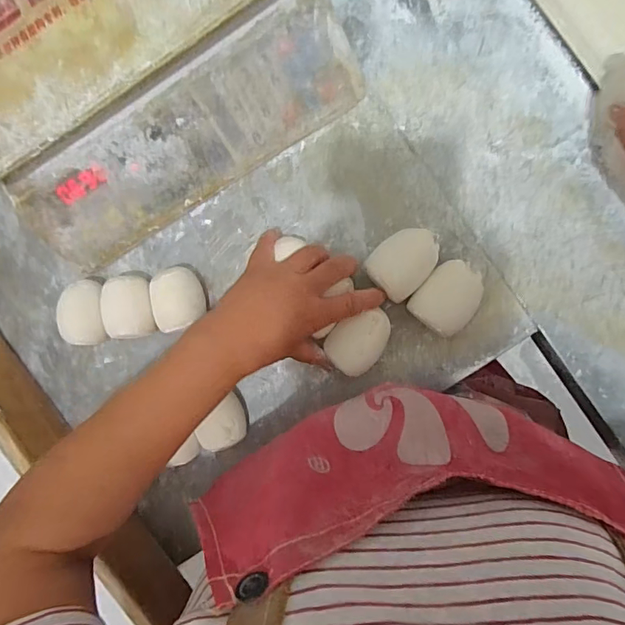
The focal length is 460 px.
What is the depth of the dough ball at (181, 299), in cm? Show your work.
Endpoints: (177, 265), (177, 332)
Physical size ≈ 6.6 cm
Size in the image = 332 − 265 = 67 px
Distance = focal length × physical size / size in the image = 460 × 6.6 / 67 = 45.3 cm
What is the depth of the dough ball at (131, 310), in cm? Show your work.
Endpoints: (127, 273), (127, 339)
Physical size ≈ 6.6 cm
Size in the image = 339 − 273 = 66 px
Distance = focal length × physical size / size in the image = 460 × 6.6 / 66 = 46.0 cm
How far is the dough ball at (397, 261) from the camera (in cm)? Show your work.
Endpoints: (377, 286), (433, 234)
Physical size ≈ 7.1 cm
Size in the image = √((433 − 377)² + (286 − 234)²) = 76 px
Distance = focal length × physical size / size in the image = 460 × 7.1 / 76 = 43.0 cm
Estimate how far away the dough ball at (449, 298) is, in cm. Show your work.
Endpoints: (475, 270), (426, 326)
Physical size ≈ 7.0 cm
Size in the image = √((475 − 426)² + (326 − 270)²) = 74 px
Distance = focal length × physical size / size in the image = 460 × 7.0 / 74 = 43.5 cm
